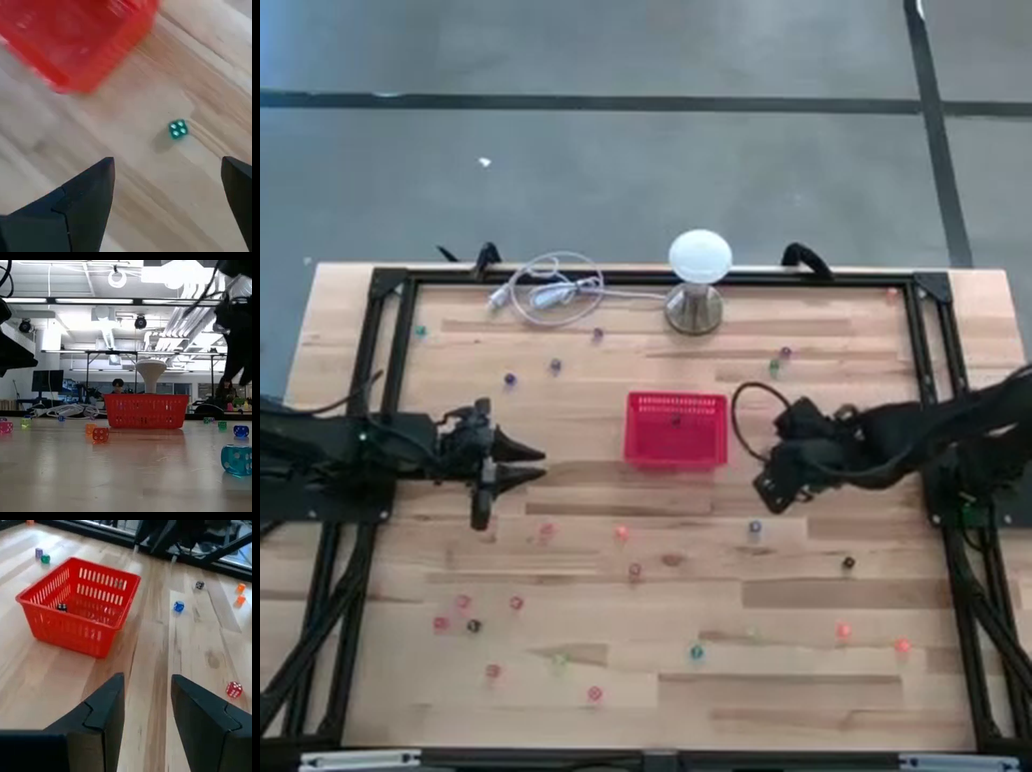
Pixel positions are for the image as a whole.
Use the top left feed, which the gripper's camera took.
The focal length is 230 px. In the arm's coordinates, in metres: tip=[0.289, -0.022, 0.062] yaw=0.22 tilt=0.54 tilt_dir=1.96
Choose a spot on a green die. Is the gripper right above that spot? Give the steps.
Green die: at (178, 129)
Spot straight below the gripper: (173, 164)
Gap right in the picture ≈ 0.005 m
Gap up in the picture ≈ 0.027 m
Picture right, in the arm's axes = (cos(yaw), sin(yaw)) = (cos(0.22), sin(0.22)) = (0.976, 0.218)
Picture up, in the arm's axes = (-sin(yaw), cos(yaw)) = (-0.218, 0.976)
Move = gap right * picture right + gap up * picture up = 0.005 * (0.976, 0.218) + 0.027 * (-0.218, 0.976) = (-0.001, 0.027) m
Goal = tip + move = (0.289, -0.022) + (-0.001, 0.027) = (0.288, 0.005) m
Length of the move = sqrt((-0.001)^2 + 0.027^2) = 0.027 m
Lined up (within 0.02 m)? 0.027 >= 0.02, so no
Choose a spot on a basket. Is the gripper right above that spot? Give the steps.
Basket: at (69, 35)
Spot straight below the gripper: (173, 164)
Gap right in the picture ≈ -0.093 m
Gap up in the picture ≈ 0.116 m
Picture right, in the arm's axes = (cos(yaw), sin(yaw)) = (cos(0.22), sin(0.22)) = (0.976, 0.218)
Picture up, in the arm's axes = (-sin(yaw), cos(yaw)) = (-0.218, 0.976)
Move = gap right * picture right + gap up * picture up = -0.093 * (0.976, 0.218) + 0.116 * (-0.218, 0.976) = (-0.116, 0.093) m
Goal = tip + move = (0.289, -0.022) + (-0.116, 0.093) = (0.173, 0.071) m
Length of the move = sqrt((-0.116)^2 + 0.093^2) = 0.149 m
Lined up (within 0.02 m)? 0.149 >= 0.02, so no
